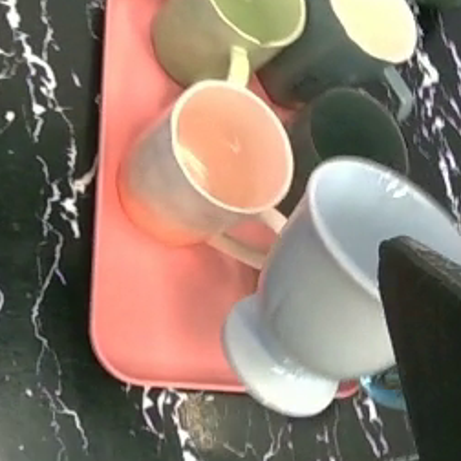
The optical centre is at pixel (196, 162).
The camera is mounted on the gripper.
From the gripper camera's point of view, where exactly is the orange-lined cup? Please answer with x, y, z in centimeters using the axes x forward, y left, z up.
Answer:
(41.4, 0.0, -2.0)
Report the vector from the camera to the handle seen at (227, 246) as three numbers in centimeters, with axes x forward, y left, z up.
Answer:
(48.2, -2.1, -5.6)
